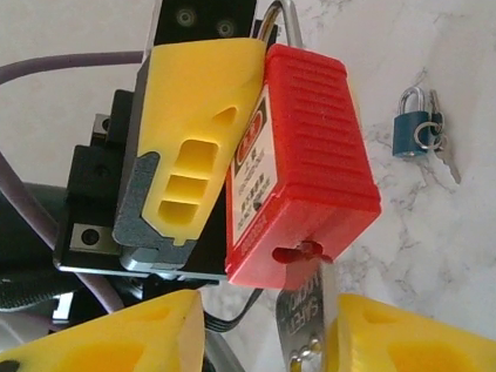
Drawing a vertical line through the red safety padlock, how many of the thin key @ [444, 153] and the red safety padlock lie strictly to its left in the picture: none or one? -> none
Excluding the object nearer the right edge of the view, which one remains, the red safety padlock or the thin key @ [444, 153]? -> the red safety padlock
